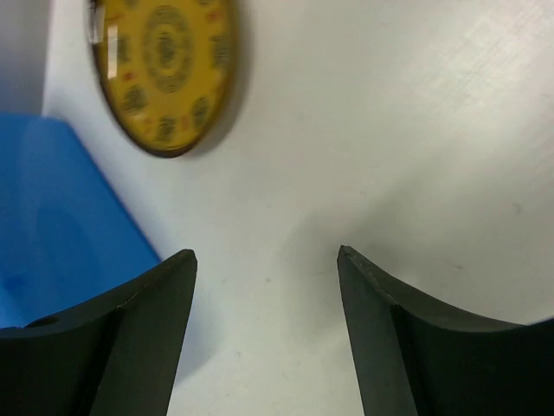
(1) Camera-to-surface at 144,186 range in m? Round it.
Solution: ~0.30 metres
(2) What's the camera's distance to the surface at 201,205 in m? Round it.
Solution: ~0.26 metres
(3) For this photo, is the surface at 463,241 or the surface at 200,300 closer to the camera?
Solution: the surface at 463,241
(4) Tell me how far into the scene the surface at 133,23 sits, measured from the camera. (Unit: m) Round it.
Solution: ~0.24 metres
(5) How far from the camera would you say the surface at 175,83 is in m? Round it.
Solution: ~0.23 metres
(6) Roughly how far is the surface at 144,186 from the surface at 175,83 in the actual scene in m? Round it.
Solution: ~0.11 metres
